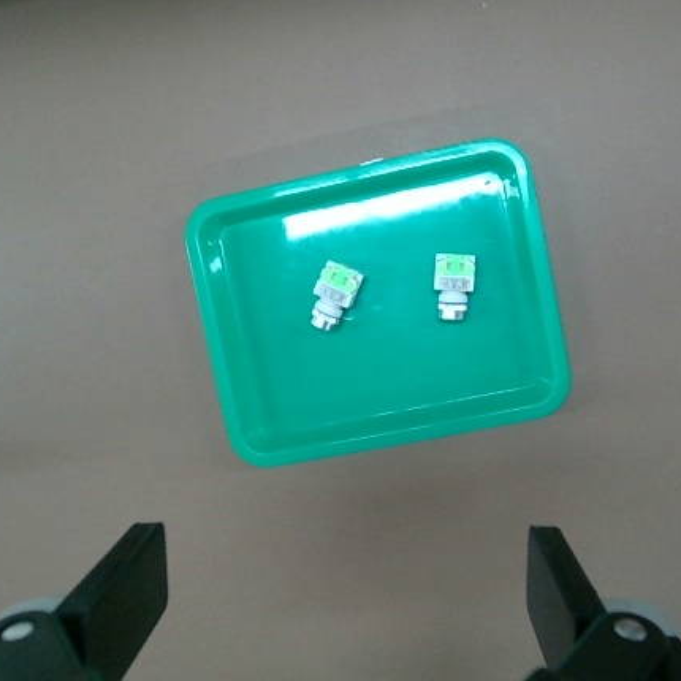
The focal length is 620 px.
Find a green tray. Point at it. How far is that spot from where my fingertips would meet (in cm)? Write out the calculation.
Where the fingertips would meet: pixel (349, 539), depth ≈ 16.4 cm
Green tray: pixel (399, 376), depth ≈ 62.3 cm
Forward = object depth - fingertip depth = 62.3 - 16.4 = 45.9 cm
Right of the fingertips ≈ 2.2 cm
Down from the fingertips ≈ 0.7 cm
Distance = √(forward² + right² + down²) = √(45.9² + 2.2² + 0.7²) = 46.0 cm
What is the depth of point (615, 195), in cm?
59.0
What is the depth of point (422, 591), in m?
0.641
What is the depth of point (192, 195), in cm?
62.5
